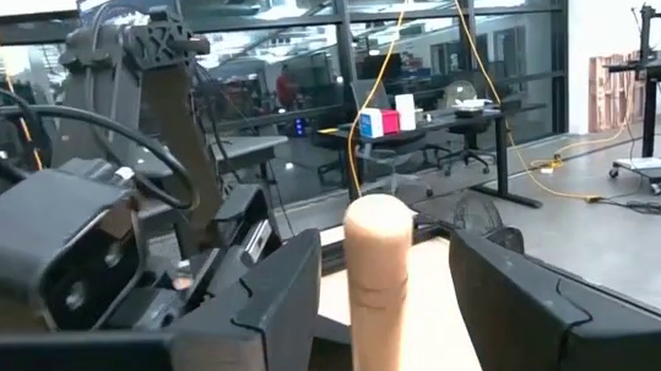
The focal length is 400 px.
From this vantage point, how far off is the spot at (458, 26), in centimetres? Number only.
439.3
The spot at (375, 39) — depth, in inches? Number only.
162.9
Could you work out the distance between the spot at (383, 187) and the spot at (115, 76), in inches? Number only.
142.6
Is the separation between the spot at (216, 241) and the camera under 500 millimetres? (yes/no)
yes
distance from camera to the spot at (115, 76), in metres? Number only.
0.318
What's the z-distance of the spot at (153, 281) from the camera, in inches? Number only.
7.3
